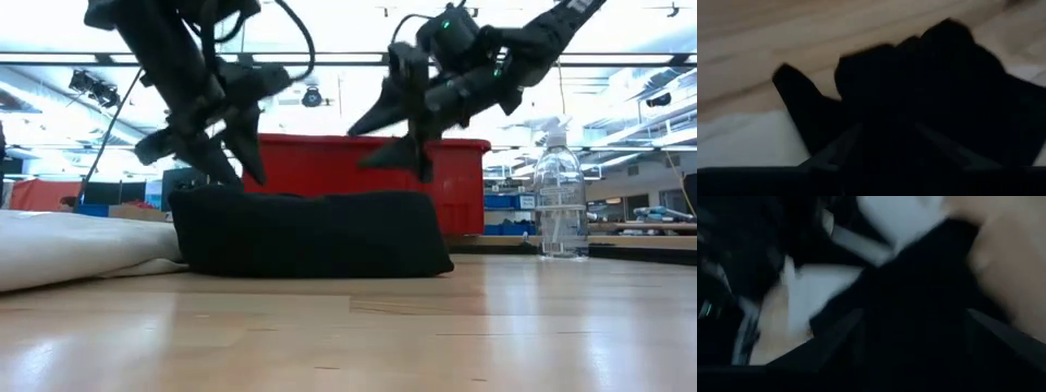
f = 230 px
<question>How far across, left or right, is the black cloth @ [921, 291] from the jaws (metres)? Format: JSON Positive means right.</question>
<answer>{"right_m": 0.024}</answer>
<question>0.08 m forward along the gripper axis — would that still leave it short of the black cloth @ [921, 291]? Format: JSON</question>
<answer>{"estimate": true}</answer>
